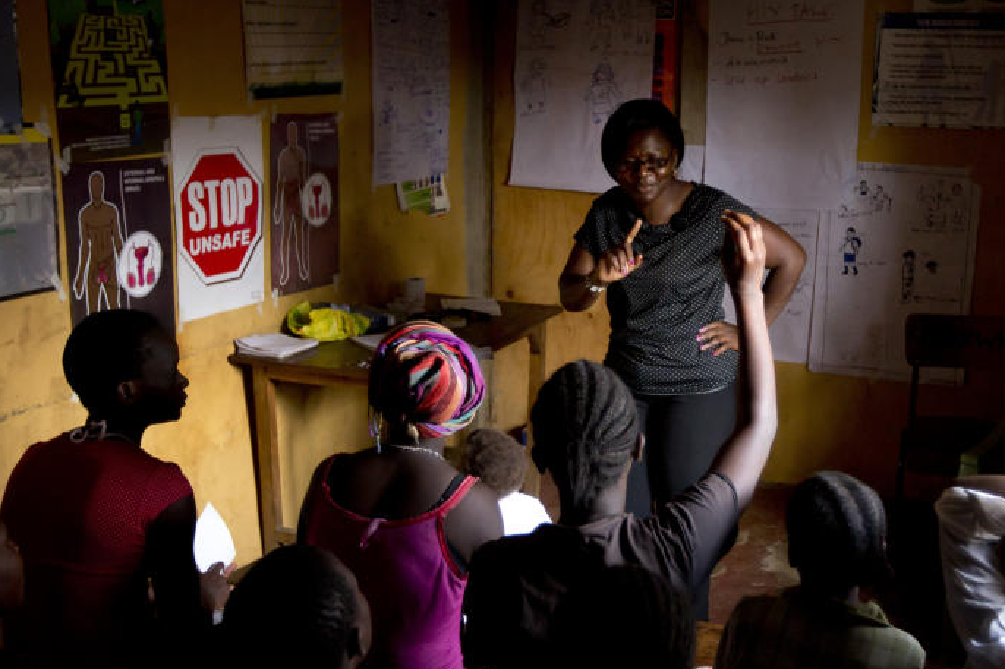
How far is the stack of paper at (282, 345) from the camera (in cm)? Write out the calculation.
Endpoints: (233, 344), (318, 344)
Physical size ≈ 25.9 cm
Size in pixels = 318 − 233 = 85 px
Focal length ≈ 1140 px
Depth = focal length × physical size / size in pixels = 1140 × 25.9 / 85 = 347.4 cm
